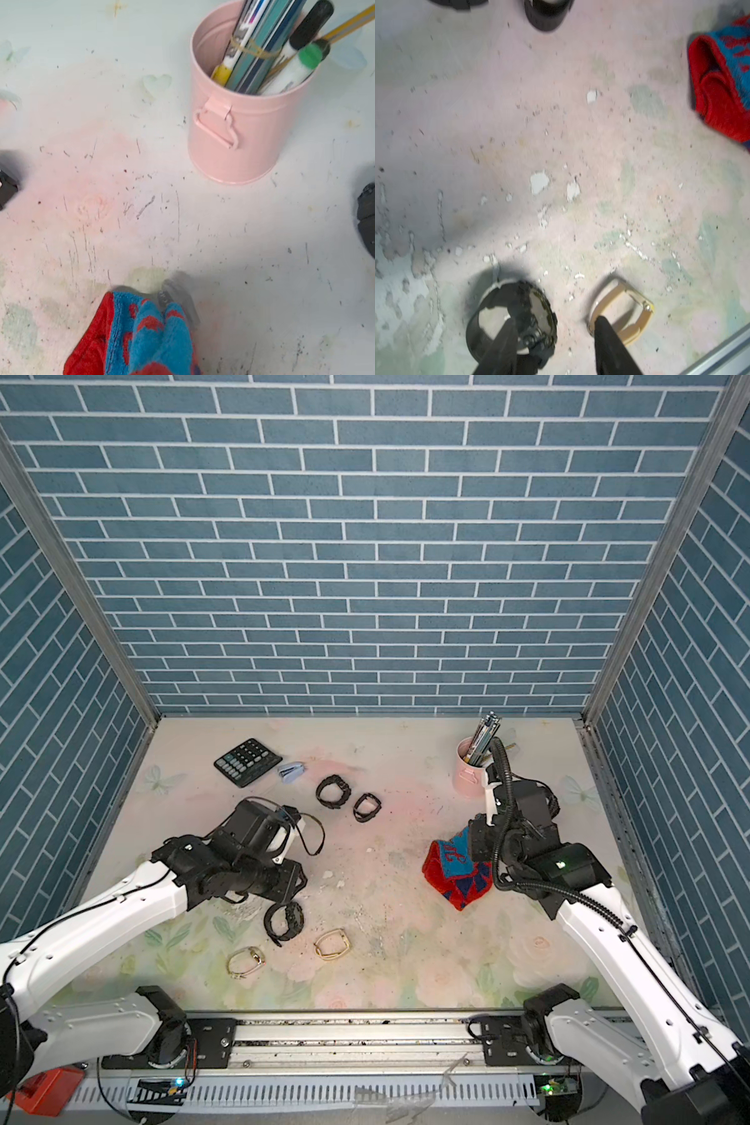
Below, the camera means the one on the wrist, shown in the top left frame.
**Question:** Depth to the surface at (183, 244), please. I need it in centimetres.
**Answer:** 33.2 centimetres

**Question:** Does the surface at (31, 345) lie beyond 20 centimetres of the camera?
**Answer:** yep

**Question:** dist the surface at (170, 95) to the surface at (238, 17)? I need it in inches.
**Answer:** 5.5 inches

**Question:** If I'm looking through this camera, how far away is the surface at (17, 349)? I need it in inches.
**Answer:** 10.9 inches

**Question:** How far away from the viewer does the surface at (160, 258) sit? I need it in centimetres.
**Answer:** 32.5 centimetres

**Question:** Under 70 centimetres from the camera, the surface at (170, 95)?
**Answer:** yep

